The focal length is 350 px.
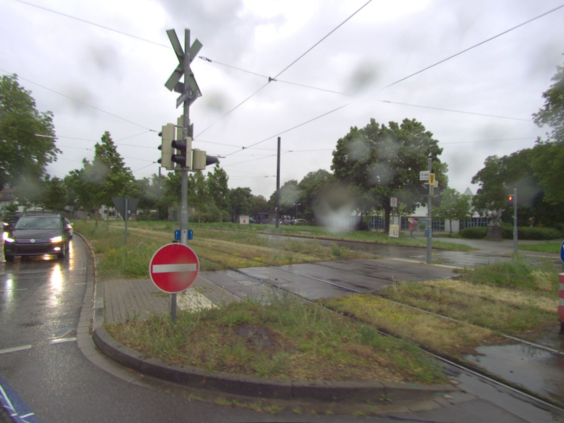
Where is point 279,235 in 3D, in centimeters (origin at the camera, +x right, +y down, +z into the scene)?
(-21, 220, 3288)

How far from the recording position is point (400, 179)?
1370 inches

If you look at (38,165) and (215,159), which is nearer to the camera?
(215,159)

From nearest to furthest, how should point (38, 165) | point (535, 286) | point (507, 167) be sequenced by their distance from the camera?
point (535, 286) → point (38, 165) → point (507, 167)

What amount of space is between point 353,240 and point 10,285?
20.4 m

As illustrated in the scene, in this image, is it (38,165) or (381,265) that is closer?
(381,265)

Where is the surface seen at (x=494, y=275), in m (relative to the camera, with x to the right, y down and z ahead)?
(5.55, 1.63, 9.27)

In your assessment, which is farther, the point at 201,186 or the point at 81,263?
the point at 201,186

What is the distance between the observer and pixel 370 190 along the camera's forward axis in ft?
128

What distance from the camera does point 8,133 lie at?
3398 cm

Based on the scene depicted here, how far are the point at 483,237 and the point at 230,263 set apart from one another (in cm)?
3439

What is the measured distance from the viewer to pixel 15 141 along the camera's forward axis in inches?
1366

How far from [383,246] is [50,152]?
121 ft

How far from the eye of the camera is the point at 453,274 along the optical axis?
10.1m

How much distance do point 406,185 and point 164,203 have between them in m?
49.1

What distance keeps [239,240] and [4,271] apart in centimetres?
1424

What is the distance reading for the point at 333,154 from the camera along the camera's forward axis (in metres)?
40.6

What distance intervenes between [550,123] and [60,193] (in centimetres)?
5835

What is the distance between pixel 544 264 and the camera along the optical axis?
882cm

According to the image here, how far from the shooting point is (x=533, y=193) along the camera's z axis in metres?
47.3

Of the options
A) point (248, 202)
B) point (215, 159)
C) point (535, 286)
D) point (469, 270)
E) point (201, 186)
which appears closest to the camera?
point (215, 159)

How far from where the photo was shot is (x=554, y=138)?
99.9 ft

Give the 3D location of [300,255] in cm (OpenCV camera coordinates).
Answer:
(79, 180, 1501)
